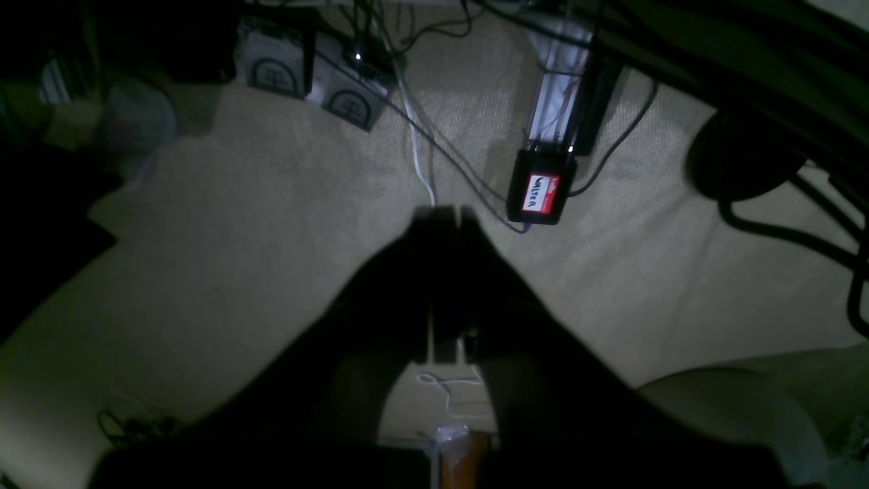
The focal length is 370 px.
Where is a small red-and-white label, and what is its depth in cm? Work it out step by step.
Location: (544, 182)
Opposite edges: (536, 211), (545, 175)
Apparent size = √((545 - 536)² + (211 - 175)²) = 37 px
True size ≈ 6.5 cm
Distance = focal length · true size / apparent size = 370 · 6.5 / 37 = 65.0 cm
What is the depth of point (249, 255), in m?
0.81
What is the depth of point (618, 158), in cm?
66.6
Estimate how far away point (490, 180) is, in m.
0.70
